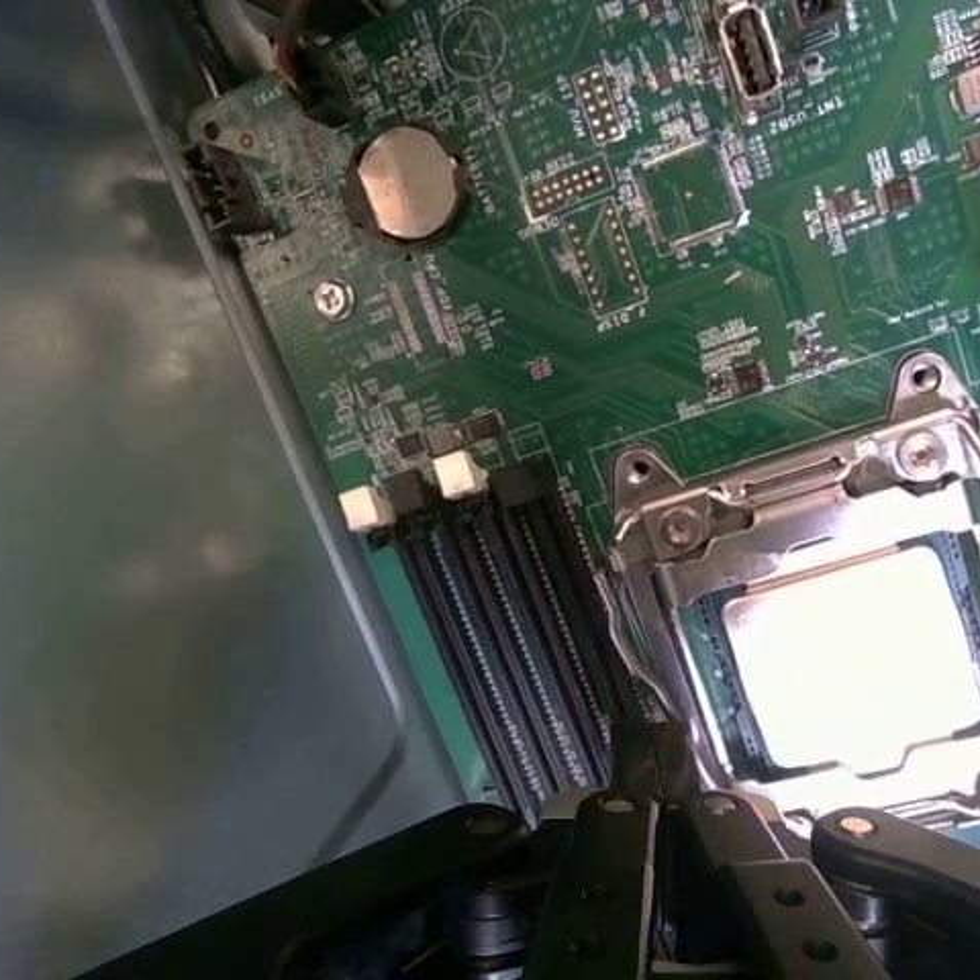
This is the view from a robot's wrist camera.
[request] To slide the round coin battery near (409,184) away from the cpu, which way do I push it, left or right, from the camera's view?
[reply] left
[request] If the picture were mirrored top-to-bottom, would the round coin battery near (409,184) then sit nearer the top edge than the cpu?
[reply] no
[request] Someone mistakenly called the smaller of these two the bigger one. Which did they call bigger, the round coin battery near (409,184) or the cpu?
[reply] the round coin battery
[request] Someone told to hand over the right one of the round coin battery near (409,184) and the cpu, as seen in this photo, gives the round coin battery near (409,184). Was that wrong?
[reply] yes
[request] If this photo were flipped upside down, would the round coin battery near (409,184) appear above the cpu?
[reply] no
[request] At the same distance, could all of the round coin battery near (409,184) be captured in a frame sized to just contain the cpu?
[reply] yes
